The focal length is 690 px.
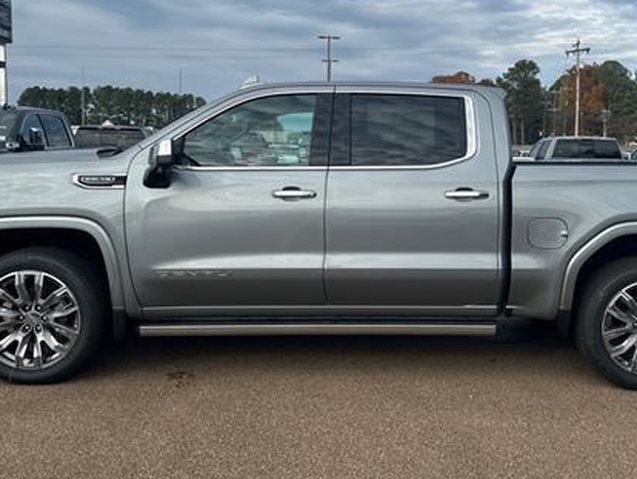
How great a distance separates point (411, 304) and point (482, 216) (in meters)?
0.71

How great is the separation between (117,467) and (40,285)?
146 centimetres

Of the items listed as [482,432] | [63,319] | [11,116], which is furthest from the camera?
[11,116]

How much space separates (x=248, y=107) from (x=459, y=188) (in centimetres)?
144

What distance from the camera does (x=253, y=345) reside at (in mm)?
5296

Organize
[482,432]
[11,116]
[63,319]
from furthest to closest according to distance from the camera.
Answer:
[11,116] > [63,319] > [482,432]

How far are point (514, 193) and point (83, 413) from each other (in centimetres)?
285

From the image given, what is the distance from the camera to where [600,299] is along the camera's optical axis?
4221 millimetres

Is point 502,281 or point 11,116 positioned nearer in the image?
point 502,281

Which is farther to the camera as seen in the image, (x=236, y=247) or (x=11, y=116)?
(x=11, y=116)

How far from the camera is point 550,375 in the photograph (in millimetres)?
4644

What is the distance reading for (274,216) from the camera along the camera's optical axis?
4.26 meters

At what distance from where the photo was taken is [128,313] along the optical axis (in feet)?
14.6

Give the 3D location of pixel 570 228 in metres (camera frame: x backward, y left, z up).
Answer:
(-4.18, -1.55, 0.07)

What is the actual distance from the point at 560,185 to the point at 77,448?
3.11 metres

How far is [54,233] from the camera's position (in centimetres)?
454

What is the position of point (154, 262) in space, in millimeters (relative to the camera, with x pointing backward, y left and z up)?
(-4337, 1004, -137)

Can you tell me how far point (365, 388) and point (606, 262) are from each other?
1.75 m

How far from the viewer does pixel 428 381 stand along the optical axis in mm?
4529

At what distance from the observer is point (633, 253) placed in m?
4.43

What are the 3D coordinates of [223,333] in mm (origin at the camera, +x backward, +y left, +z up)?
(-4444, 591, -585)

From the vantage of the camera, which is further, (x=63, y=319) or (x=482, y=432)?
(x=63, y=319)

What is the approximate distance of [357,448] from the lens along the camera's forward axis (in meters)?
3.63
